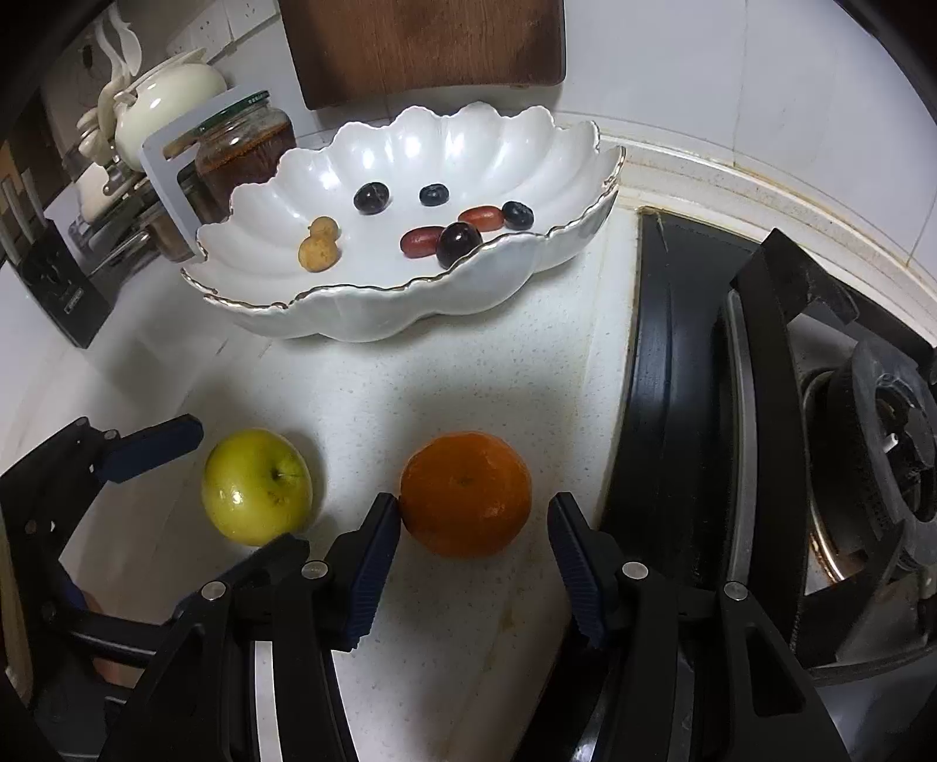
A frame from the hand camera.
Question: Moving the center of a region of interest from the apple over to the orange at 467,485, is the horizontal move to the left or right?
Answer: Right.

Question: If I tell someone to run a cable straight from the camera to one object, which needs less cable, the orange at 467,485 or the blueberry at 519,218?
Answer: The orange.

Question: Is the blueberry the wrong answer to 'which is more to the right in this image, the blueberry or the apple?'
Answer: No.

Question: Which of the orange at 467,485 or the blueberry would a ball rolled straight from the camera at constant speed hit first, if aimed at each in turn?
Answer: The orange.

